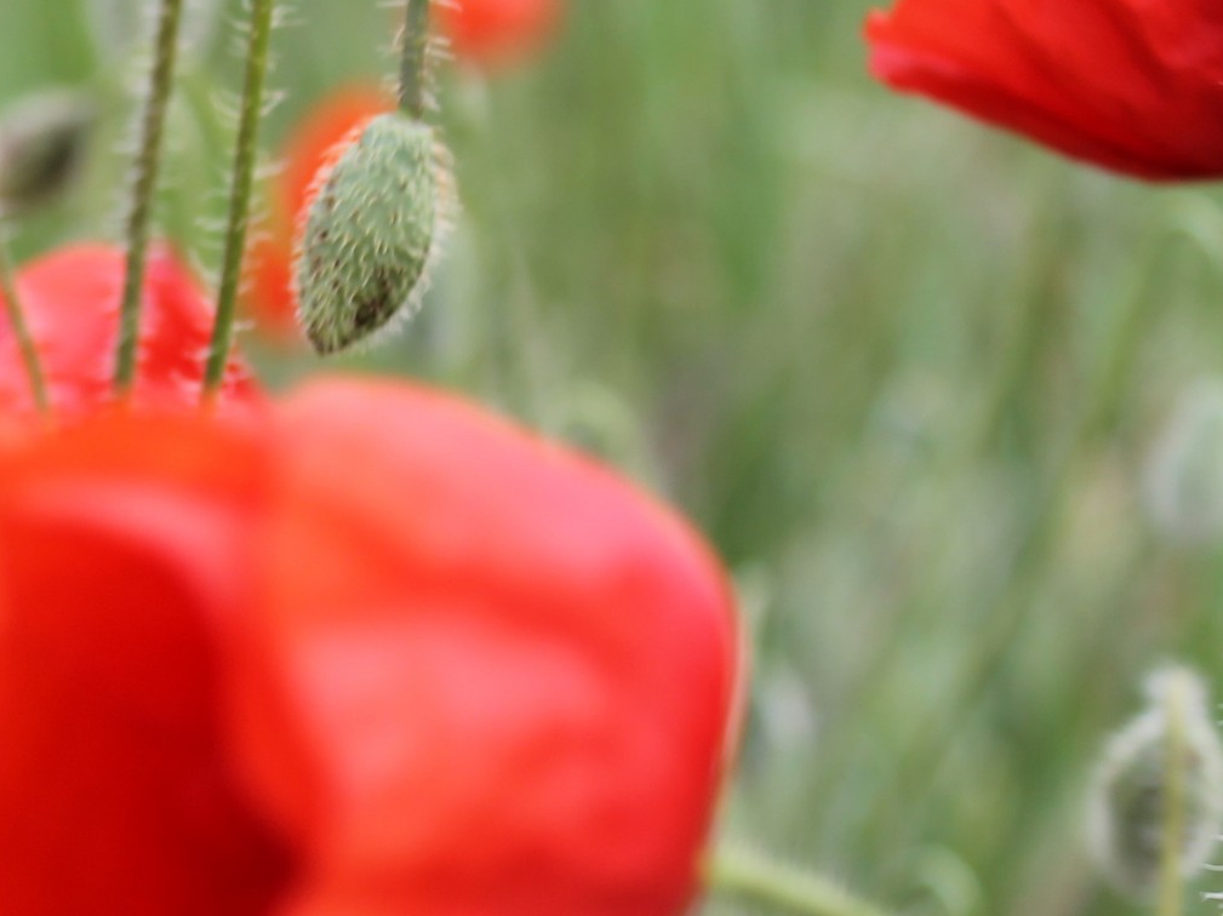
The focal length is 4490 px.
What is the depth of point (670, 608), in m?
0.260
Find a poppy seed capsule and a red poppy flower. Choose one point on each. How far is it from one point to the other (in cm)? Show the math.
Poppy seed capsule: pixel (371, 234), depth: about 34.9 cm
Red poppy flower: pixel (249, 774), depth: about 25.1 cm
Offset across the image: about 4.0 cm
Depth offset = 34.9 - 25.1 = 9.8 cm
Distance = sqrt(offset across the image^2 + depth offset^2) = sqrt(4.0^2 + 9.8^2) = 10.6 cm
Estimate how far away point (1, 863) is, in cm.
26.0
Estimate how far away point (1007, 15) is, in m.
0.368
